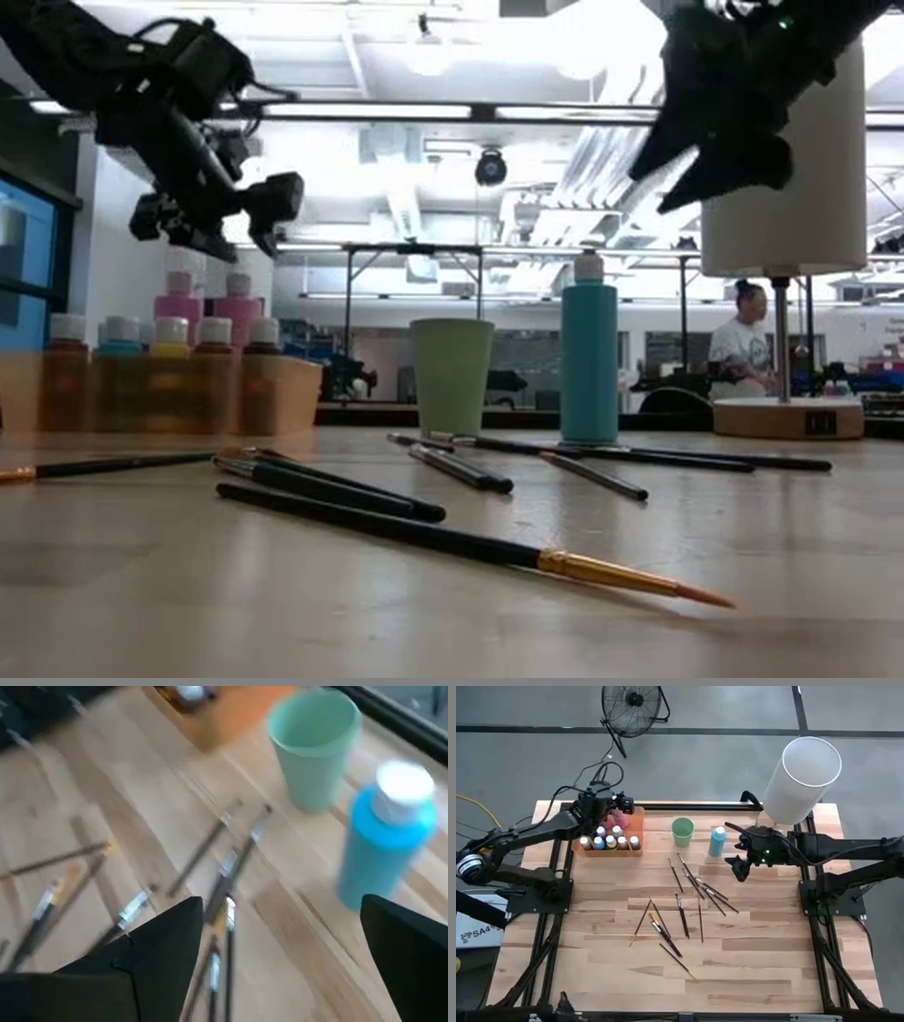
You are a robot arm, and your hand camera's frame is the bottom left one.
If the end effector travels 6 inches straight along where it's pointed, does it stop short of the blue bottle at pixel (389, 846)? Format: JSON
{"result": false}
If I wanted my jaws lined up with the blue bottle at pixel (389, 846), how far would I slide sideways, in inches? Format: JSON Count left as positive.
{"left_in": -2.6}
